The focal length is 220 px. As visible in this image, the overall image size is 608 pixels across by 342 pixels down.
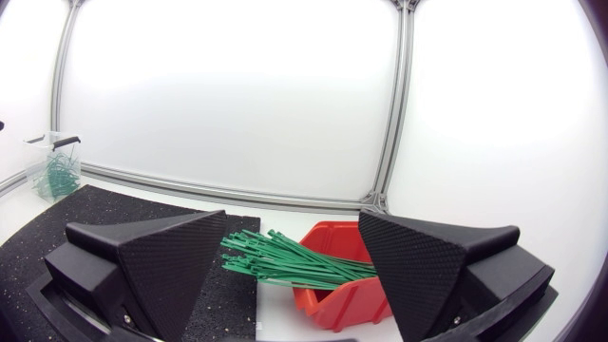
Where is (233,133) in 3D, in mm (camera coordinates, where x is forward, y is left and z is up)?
(605, 179, 78)

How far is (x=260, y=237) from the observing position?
0.319m

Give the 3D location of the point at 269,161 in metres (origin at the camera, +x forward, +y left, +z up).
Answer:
(0.637, 0.076, -0.002)

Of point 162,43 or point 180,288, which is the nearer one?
point 180,288

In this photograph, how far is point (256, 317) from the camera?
9.68 inches

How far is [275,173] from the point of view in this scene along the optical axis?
2.127 ft

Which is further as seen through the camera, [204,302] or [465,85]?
[465,85]

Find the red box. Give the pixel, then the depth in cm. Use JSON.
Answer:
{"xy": [344, 291], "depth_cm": 21.3}

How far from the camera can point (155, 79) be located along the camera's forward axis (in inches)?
20.90

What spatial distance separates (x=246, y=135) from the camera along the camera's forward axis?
0.611 meters

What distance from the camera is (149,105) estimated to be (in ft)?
1.803

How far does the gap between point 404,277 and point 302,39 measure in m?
0.630

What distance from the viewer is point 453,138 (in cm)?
38.6

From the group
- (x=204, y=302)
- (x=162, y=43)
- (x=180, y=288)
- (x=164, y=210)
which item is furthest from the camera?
(x=162, y=43)

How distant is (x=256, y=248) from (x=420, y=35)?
2.279 feet

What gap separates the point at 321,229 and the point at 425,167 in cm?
33.4

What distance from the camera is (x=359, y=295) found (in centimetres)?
22.2

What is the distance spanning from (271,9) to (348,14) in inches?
9.25
